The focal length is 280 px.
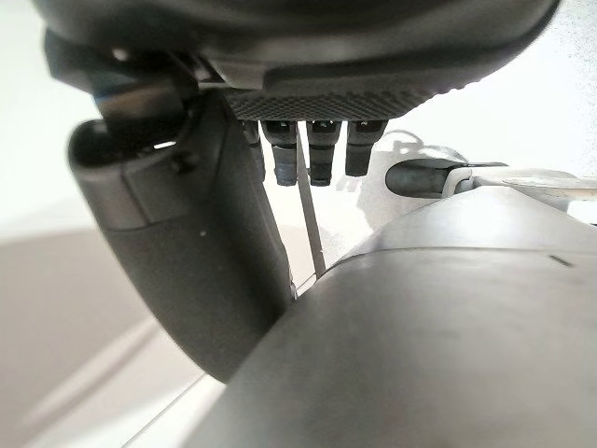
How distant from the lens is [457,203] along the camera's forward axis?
148 mm

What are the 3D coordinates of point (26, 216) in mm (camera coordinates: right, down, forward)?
(-188, -11, 198)

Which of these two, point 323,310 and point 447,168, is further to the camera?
point 447,168

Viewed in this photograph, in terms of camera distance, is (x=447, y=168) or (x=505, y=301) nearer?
(x=505, y=301)

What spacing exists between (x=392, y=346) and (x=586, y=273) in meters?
0.063

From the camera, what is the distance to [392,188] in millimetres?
577

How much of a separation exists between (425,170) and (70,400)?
56.6 centimetres

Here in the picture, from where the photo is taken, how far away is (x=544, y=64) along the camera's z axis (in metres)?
0.504

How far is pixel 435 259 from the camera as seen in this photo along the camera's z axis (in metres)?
0.086

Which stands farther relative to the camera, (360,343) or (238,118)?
(238,118)

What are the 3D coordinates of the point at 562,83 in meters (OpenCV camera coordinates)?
(0.488, -0.270, 0.501)

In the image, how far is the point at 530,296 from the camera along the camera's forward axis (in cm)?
6.7

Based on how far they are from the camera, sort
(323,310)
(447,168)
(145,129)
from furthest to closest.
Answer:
(447,168) > (323,310) > (145,129)

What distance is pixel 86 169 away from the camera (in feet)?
0.163

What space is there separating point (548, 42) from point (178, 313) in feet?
2.450

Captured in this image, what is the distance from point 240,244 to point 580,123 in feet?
2.358

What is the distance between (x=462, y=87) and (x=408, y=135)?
0.584 meters

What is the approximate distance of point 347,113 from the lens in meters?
0.082

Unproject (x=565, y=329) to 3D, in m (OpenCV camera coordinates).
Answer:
(0.056, 0.020, 0.056)

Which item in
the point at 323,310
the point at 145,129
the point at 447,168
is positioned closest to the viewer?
the point at 145,129

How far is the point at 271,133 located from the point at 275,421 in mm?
128

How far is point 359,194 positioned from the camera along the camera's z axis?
0.657 metres

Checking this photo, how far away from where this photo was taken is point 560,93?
50.4 centimetres
